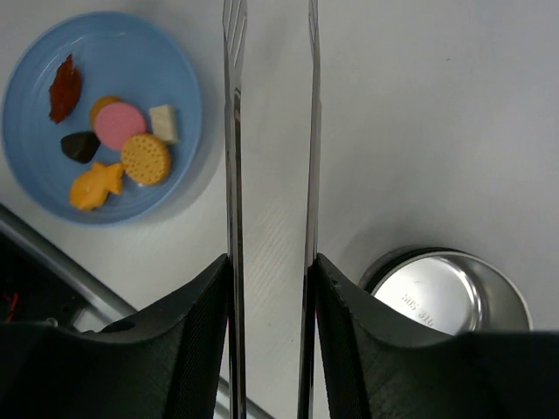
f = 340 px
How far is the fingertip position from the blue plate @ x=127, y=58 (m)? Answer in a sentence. Measured from the fingertips, the blue plate is 0.282 m away.
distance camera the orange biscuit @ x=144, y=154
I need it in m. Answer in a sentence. The photo places the orange biscuit @ x=144, y=154 at a depth of 0.306 m.
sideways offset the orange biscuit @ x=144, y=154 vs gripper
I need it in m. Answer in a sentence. The lateral shift required before the jaws line up with the orange biscuit @ x=144, y=154 is 0.117 m to the left.
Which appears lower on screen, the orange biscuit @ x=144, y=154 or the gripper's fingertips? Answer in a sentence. The gripper's fingertips are lower in the frame.
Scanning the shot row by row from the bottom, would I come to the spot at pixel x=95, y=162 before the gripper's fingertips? No.
